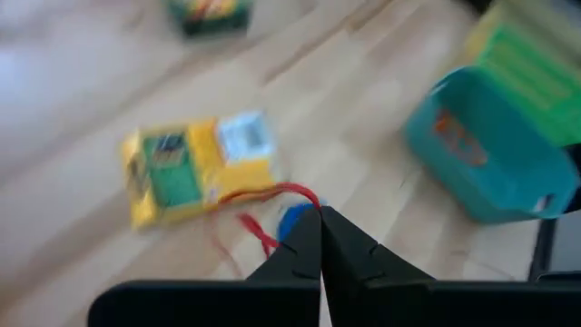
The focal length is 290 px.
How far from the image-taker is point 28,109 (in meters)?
0.21

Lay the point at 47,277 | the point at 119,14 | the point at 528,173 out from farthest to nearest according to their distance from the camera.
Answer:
the point at 528,173 > the point at 119,14 > the point at 47,277

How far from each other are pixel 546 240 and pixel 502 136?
0.400 ft

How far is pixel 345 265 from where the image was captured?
0.231ft

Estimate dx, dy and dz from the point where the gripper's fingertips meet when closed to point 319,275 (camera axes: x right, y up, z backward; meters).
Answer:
(-0.005, -0.003, 0.050)

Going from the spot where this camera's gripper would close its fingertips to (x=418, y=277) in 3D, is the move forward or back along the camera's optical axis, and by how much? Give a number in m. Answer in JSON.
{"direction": "back", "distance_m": 0.052}

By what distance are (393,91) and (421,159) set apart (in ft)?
0.30

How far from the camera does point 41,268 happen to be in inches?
6.74

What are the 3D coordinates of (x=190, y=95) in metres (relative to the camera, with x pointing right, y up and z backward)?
(-0.089, 0.061, -0.254)

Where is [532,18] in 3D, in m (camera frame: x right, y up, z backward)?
(0.376, 0.232, -0.458)

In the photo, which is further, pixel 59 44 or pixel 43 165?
pixel 59 44

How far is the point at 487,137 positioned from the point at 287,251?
1.111 feet

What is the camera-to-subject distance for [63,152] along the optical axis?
0.664 ft

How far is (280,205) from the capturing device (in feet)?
0.78

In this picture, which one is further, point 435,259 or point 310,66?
point 310,66

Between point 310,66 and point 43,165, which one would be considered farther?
point 310,66

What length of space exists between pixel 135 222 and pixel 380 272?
18.4 cm

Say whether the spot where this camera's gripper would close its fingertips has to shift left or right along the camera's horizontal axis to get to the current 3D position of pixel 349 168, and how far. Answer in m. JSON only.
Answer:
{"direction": "right", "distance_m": 0.043}

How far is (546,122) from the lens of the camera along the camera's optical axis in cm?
32.5

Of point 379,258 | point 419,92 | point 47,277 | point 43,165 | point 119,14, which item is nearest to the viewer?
point 379,258

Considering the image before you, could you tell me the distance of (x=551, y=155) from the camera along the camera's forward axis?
287 millimetres

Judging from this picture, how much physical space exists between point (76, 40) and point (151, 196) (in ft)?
0.52

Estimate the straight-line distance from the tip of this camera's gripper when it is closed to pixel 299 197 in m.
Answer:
0.14

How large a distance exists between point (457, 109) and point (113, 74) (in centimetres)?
34.8

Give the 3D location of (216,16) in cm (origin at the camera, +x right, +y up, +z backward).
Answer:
(-7.3, 14.2, -27.8)

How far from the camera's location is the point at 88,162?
0.672 feet

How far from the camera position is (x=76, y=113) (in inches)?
8.54
